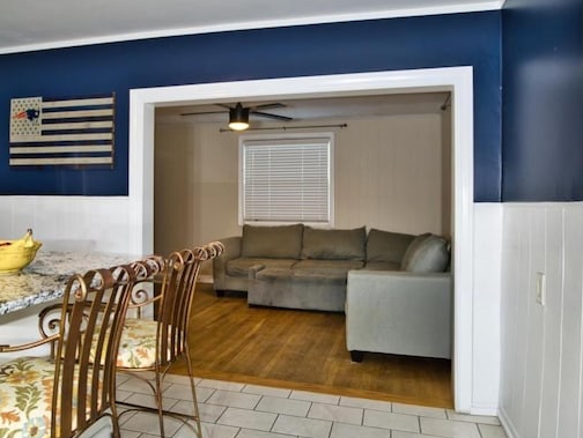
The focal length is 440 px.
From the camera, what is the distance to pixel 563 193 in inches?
61.6

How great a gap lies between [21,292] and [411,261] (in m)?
2.85

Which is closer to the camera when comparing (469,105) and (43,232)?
(469,105)

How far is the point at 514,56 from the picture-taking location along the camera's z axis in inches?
85.9

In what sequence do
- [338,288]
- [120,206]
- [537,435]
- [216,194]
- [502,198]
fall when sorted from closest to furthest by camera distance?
[537,435] < [502,198] < [120,206] < [338,288] < [216,194]

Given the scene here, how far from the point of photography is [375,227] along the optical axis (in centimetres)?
579

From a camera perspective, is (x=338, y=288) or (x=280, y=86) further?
(x=338, y=288)

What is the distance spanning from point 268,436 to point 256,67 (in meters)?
2.10

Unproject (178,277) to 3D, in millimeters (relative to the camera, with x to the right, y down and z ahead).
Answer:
(-435, 225, 1697)

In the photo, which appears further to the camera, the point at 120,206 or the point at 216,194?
the point at 216,194

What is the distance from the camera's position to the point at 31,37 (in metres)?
2.94

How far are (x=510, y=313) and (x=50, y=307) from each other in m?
2.12

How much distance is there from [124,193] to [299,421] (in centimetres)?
181

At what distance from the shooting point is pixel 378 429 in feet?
7.65

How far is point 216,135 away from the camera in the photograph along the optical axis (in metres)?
6.23

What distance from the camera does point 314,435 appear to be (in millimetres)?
2263

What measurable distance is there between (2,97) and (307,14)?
2374 millimetres

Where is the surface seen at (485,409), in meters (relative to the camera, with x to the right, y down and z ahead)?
(1.05, 1.03, 2.49)

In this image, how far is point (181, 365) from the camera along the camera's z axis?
10.3ft

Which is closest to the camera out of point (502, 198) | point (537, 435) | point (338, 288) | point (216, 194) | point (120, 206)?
point (537, 435)

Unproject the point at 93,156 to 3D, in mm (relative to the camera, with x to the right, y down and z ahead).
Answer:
(-1388, -437, 3020)

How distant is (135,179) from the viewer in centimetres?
293

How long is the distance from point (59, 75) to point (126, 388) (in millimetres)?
2209
